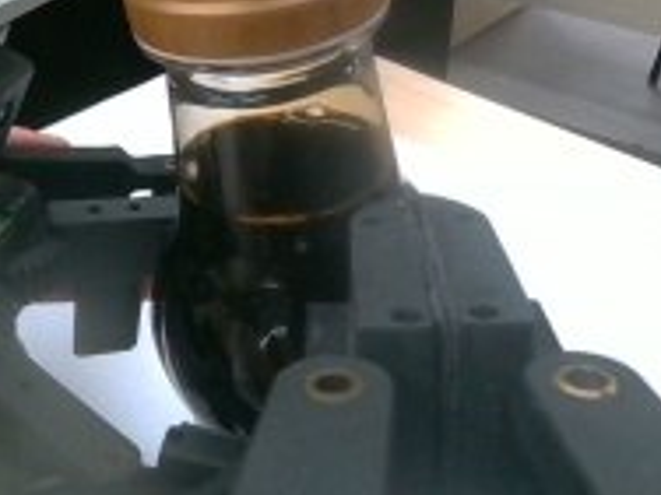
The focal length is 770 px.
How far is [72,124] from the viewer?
1.779 feet

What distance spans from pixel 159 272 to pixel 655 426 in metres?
0.11

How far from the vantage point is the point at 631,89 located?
1783 millimetres

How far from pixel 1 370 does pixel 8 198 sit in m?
0.05

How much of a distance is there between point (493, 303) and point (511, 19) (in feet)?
7.21

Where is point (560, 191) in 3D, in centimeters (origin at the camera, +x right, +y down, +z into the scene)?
(13.9, -3.4, 45.7)

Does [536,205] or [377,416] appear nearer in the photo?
[377,416]

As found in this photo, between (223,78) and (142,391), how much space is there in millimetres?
261

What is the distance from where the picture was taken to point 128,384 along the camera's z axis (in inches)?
13.85

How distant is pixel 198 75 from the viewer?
11.5 cm

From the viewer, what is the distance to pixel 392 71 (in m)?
0.59

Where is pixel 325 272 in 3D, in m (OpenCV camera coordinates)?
(-0.001, 0.004, 0.121)

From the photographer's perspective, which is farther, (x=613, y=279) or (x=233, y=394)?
(x=613, y=279)

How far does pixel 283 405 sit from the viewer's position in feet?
0.22

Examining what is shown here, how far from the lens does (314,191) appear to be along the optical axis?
109mm

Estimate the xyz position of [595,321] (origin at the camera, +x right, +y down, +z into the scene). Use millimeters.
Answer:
(123, 34, 353)

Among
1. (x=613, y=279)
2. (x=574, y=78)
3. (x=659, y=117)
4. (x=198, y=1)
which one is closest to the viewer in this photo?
(x=198, y=1)

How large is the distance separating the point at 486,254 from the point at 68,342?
32.1 centimetres

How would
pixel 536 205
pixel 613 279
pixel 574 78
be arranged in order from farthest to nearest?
pixel 574 78
pixel 536 205
pixel 613 279

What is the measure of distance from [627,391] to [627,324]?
0.991ft

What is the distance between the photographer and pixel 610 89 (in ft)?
5.89

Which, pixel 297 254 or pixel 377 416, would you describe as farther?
pixel 297 254

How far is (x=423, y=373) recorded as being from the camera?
0.08m
